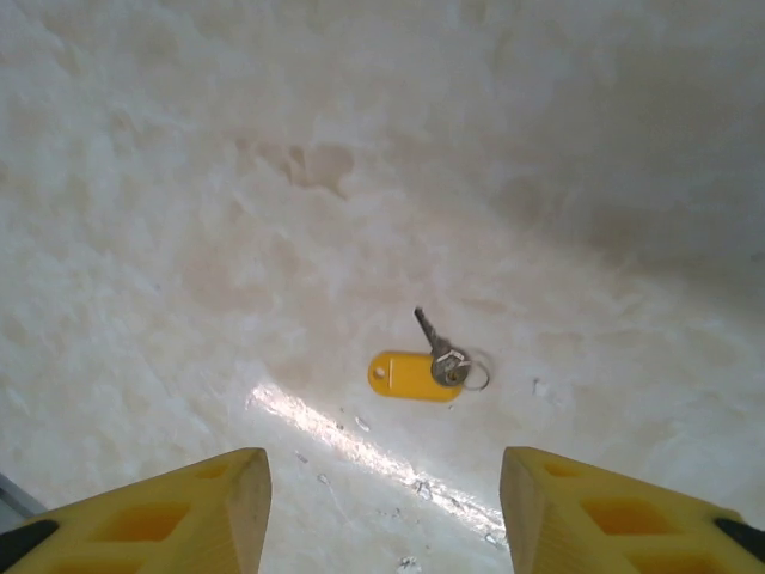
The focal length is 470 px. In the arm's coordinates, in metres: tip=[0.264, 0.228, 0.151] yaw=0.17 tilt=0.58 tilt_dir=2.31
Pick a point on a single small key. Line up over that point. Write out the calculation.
Single small key: at (429, 334)
Spot straight below the gripper: (481, 373)
Error right in the picture ≈ -0.025 m
Error up in the picture ≈ 0.019 m
Picture right, in the arm's axes = (cos(yaw), sin(yaw)) = (cos(0.17), sin(0.17)) = (0.986, 0.169)
Picture up, in the arm's axes = (-sin(yaw), cos(yaw)) = (-0.169, 0.986)
Move = error right * picture right + error up * picture up = -0.025 * (0.986, 0.169) + 0.019 * (-0.169, 0.986) = (-0.028, 0.015) m
Goal = tip + move = (0.264, 0.228) + (-0.028, 0.015) = (0.236, 0.243) m
Length of the move = sqrt((-0.028)^2 + 0.015^2) = 0.032 m
Lined up before moving (within 0.02 m)? 0.032 >= 0.02, so no
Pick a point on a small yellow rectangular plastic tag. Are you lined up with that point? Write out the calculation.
Small yellow rectangular plastic tag: at (407, 374)
Spot straight below the gripper: (481, 373)
Error right in the picture ≈ -0.037 m
Error up in the picture ≈ -0.002 m
Picture right, in the arm's axes = (cos(yaw), sin(yaw)) = (cos(0.17), sin(0.17)) = (0.986, 0.169)
Picture up, in the arm's axes = (-sin(yaw), cos(yaw)) = (-0.169, 0.986)
Move = error right * picture right + error up * picture up = -0.037 * (0.986, 0.169) + (-0.002) * (-0.169, 0.986) = (-0.036, -0.008) m
Goal = tip + move = (0.264, 0.228) + (-0.036, -0.008) = (0.228, 0.220) m
Length of the move = sqrt((-0.036)^2 + (-0.008)^2) = 0.037 m
Lined up (within 0.02 m)? 0.037 >= 0.02, so no
